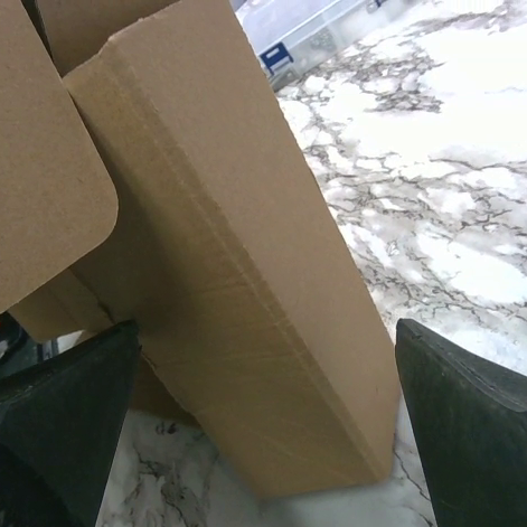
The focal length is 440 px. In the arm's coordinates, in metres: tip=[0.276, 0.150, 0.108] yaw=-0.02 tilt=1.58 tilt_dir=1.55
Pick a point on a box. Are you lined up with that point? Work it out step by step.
Box: pixel (225, 256)
Going straight down, the gripper lands at: (264, 329)
Offset right in the image ≈ 0.011 m (as if seen from straight overhead; perspective puts the point's pixel left of the landing spot)
Offset up in the image ≈ -0.001 m
Image right, in the arm's axes = (cos(yaw), sin(yaw)) = (cos(-0.02), sin(-0.02)) = (1.000, -0.020)
Image up, in the arm's axes = (-sin(yaw), cos(yaw)) = (0.020, 1.000)
Move = offset right × image right + offset up × image up = 0.011 × (1.000, -0.020) + (-0.001) × (0.020, 1.000) = (0.011, -0.001) m
New position = tip + move = (0.276, 0.150) + (0.011, -0.001) = (0.287, 0.149) m
Distance to move = √(0.011² + (-0.001)²) = 0.011 m
Lined up (within 0.02 m)? 0.011 < 0.02, so yes
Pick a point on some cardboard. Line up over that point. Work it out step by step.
Cardboard: pixel (18, 200)
Going straight down, the gripper lands at: (264, 329)
Offset right in the image ≈ -0.008 m
Offset up in the image ≈ -0.012 m (as if seen from straight overhead; perspective puts the point's pixel above the landing spot)
Image right, in the arm's axes = (cos(yaw), sin(yaw)) = (cos(-0.02), sin(-0.02)) = (1.000, -0.020)
Image up, in the arm's axes = (-sin(yaw), cos(yaw)) = (0.020, 1.000)
Move = offset right × image right + offset up × image up = -0.008 × (1.000, -0.020) + (-0.012) × (0.020, 1.000) = (-0.008, -0.012) m
New position = tip + move = (0.276, 0.150) + (-0.008, -0.012) = (0.268, 0.138) m
Distance to move = √((-0.008)² + (-0.012)²) = 0.014 m
Lined up before the move (within 0.02 m)? 0.014 < 0.02, so yes
